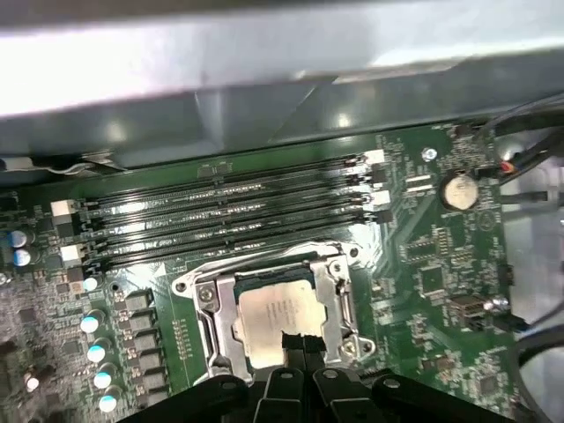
sensor-to-cpu at x=275, y=308 distance (cm): 18.2
the spot at x=331, y=247 camera depth (cm): 19.0
range to the spot at x=441, y=215 (cm): 20.2
the spot at x=289, y=405-to-spot at x=35, y=409 depth gap (cm): 8.3
true distance the cpu at x=275, y=308 to the spot at x=263, y=313 (cm): 0.6
the spot at x=175, y=186 distance from lens (cm): 17.6
the spot at x=403, y=152 distance to camera (cm): 19.5
line length the spot at x=175, y=186 to the spot at x=35, y=409 (cm): 13.3
